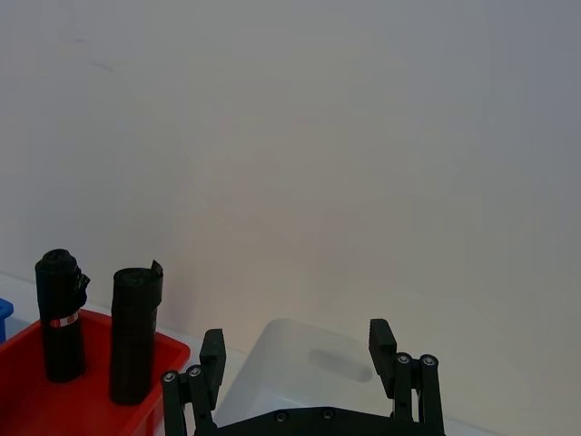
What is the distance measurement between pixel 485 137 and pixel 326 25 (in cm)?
19.7

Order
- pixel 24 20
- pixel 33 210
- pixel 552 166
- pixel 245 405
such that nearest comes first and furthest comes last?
pixel 552 166
pixel 245 405
pixel 24 20
pixel 33 210

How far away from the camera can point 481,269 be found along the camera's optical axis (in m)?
0.405

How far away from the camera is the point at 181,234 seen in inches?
18.87

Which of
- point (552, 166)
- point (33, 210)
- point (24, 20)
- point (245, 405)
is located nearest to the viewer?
point (552, 166)

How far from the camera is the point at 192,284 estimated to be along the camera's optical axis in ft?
1.647

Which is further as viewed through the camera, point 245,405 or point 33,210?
point 33,210

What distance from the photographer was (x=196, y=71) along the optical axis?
15.95 inches

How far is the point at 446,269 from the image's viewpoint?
414 mm

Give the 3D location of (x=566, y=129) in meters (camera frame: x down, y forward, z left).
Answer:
(-0.086, 0.340, -0.267)

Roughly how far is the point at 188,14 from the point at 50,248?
1.301ft

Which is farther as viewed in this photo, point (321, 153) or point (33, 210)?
point (33, 210)

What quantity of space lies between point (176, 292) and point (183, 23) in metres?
0.346

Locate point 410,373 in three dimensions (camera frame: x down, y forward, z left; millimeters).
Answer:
(59, 134, -46)

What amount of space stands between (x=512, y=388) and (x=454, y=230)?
22.9 cm

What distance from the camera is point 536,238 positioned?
1.247 feet

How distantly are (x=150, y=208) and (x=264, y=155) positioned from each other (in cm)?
17.7

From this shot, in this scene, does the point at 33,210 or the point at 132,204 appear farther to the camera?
the point at 33,210

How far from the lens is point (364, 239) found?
0.425 meters

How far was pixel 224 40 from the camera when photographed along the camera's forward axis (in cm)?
38.8

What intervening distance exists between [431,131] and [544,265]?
0.195 metres

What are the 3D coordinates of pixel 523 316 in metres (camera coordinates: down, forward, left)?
(0.114, 0.412, -0.273)

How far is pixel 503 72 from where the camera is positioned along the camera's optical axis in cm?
33.6
